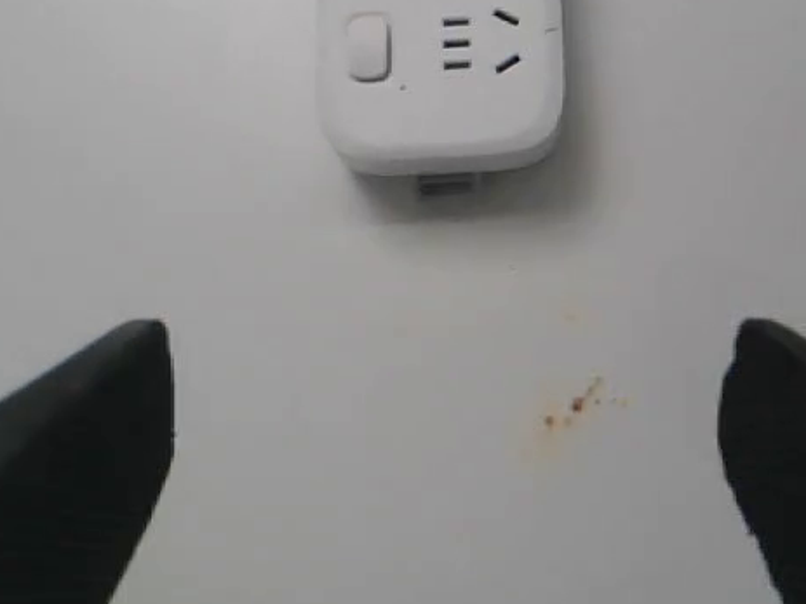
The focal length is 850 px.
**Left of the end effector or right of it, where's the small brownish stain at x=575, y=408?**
right

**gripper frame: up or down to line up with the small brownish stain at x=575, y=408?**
down

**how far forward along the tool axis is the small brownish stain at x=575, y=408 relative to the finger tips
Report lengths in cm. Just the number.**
11.3

